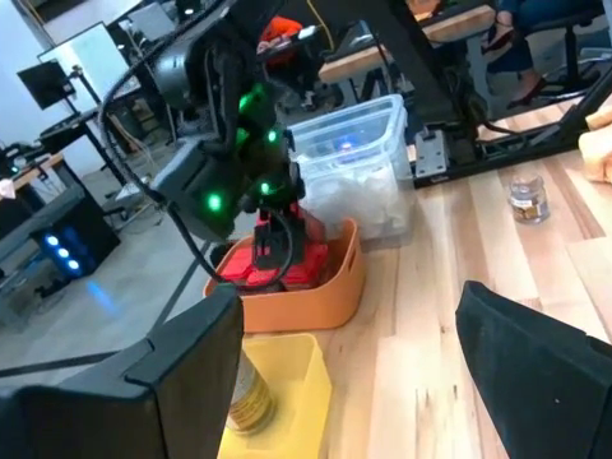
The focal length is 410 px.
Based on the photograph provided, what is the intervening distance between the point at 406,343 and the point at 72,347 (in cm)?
270.4

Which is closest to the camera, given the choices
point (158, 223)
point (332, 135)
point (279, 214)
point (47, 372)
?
point (279, 214)

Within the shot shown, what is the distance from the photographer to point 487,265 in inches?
19.99

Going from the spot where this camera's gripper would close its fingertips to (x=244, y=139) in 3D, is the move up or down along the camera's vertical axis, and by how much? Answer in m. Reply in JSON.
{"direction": "up", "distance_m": 0.101}

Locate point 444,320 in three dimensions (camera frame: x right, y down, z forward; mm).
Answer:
(157, 104, 465)

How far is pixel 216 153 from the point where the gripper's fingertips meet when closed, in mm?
273

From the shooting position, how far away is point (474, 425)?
0.356 m

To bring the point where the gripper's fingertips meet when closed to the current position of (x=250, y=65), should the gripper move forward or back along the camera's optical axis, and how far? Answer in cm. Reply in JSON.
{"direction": "forward", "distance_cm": 25.6}

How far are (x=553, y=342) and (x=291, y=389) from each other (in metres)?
0.435

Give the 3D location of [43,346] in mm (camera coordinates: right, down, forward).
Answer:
(-1744, 777, 2737)

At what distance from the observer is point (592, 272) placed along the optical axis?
43.7 cm

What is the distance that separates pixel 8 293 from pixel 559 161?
3908mm

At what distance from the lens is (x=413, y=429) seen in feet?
1.231

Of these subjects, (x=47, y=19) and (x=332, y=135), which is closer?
(x=332, y=135)

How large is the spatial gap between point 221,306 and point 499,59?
2578 millimetres

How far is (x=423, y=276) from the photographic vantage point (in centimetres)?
53.9

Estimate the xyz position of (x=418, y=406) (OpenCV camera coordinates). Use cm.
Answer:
(10.9, 17.0, 39.2)

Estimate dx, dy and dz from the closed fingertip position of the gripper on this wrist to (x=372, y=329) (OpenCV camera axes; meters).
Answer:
(0.070, 0.101, 0.389)

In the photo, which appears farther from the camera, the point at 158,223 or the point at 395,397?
the point at 158,223

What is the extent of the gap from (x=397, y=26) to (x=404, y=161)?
20.3 centimetres

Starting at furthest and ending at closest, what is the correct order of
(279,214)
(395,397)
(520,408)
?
(279,214)
(395,397)
(520,408)

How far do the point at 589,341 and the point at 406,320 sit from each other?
17.01 inches

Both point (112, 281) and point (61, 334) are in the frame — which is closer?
point (61, 334)

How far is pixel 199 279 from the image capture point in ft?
8.695

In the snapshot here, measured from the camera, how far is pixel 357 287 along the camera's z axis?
54.3cm

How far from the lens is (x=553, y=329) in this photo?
0.076 metres

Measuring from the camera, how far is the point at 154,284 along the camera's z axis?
2.841 m
